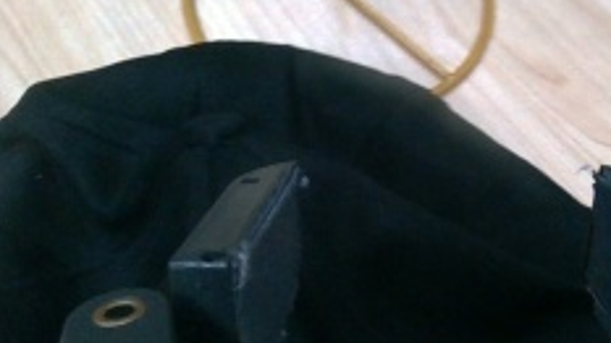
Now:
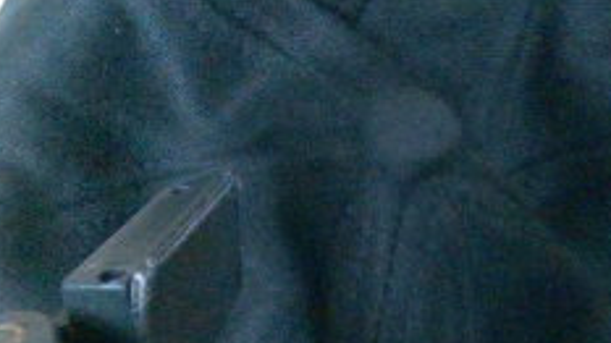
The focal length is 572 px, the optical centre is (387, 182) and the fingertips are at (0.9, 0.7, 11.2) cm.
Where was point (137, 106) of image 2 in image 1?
[60, 225]
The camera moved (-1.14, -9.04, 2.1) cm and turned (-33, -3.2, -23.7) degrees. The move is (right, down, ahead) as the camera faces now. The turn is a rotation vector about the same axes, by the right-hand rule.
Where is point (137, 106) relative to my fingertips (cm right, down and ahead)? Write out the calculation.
Match in image 1: (60, 225)
Lens distortion: small
With the camera's turn undone = (60, 225) rotated by (33, 3.2, 23.7) degrees = (126, -283)
Parallax in y = -283 − 106 = -389 px
Pixels from centre = -283 − 182 = -465 px
Depth = (focal length × move down − pixels from centre × move ahead) / parallax = (572 × (-9.04) − (-465) × 2.1) / (-389) = (-5170.88 − (-976.5)) / (-389) = -4194.38 / (-389) = 10.8 cm
Right of the camera = (x − centre x) × depth / focal length = (137 − 387) × 10.8 / 572 = -4.7 cm
Down from the camera = (y − centre y) × depth / focal length = (106 − 182) × 10.8 / 572 = -1.4 cm
From the fingertips = (right, down, depth) − fingertips = (-4.7, -1.4, 10.8) − (0.9, 0.7, 11.2) = (-5.6, -2.1, -0.4) cm
Between the fingers? no
